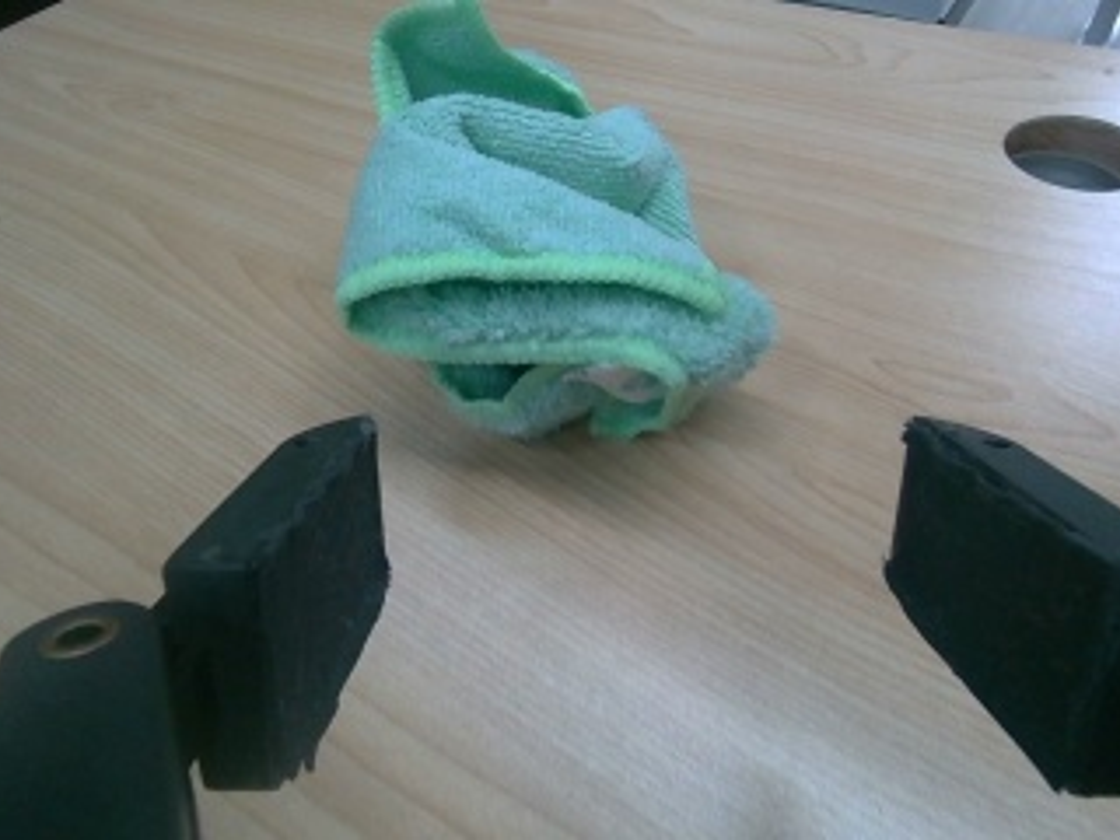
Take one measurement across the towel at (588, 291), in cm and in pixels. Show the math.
True span ≈ 10.0 cm
Edge pixels: (380, 132), (713, 388)
Apparent span = sqrt((713 - 380)^2 + (388 - 132)^2) = 420 px
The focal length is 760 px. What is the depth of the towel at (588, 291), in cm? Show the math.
Distance from the camera = focal length * true span / apparent span = 760 * 10.0 / 420 = 18.1 cm
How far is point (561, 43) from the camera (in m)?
0.366
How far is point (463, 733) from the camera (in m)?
0.165
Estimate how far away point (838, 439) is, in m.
0.205
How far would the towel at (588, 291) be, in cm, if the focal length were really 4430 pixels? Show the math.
Distance from the camera = focal length * true span / apparent span = 4430 * 10.0 / 420 = 105.5 cm
